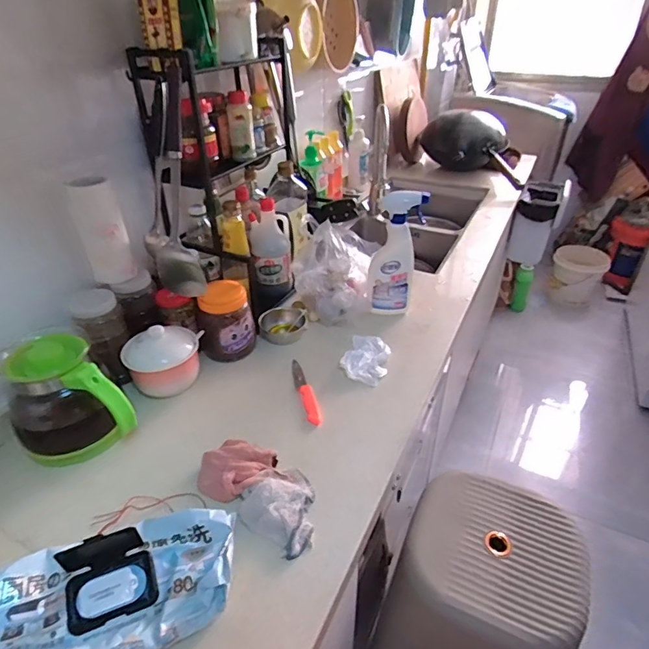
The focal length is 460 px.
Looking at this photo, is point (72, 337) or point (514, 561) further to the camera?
point (514, 561)

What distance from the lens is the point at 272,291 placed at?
104.0 centimetres

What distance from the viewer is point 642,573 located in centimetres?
142.6

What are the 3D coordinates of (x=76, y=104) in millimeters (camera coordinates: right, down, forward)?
(-444, -394, 823)

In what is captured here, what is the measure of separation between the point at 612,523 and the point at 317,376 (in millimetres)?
1328

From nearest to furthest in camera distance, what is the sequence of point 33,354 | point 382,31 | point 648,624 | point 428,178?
point 33,354 < point 648,624 < point 382,31 < point 428,178

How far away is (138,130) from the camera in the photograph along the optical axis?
875 millimetres

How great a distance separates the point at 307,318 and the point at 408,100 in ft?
4.635

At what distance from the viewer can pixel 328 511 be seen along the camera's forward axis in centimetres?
63.4

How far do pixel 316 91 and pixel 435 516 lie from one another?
1250 mm

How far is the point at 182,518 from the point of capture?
0.599 metres

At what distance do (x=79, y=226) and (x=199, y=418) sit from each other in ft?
1.266

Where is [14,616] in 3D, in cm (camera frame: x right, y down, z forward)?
(-34.3, 32.3, 50.9)

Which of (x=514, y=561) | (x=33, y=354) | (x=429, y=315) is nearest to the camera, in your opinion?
(x=33, y=354)

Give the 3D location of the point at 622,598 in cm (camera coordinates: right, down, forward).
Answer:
(88.1, 80.8, 136.0)

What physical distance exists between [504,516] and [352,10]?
145.6 centimetres

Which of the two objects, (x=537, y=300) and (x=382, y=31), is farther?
(x=537, y=300)

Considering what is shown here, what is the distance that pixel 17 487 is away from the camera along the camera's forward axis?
693 mm

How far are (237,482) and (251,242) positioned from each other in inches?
21.77

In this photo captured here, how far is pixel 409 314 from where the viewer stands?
41.32 inches

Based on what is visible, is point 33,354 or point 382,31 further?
point 382,31

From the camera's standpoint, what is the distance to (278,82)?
3.482 feet

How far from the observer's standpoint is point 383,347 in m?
0.926
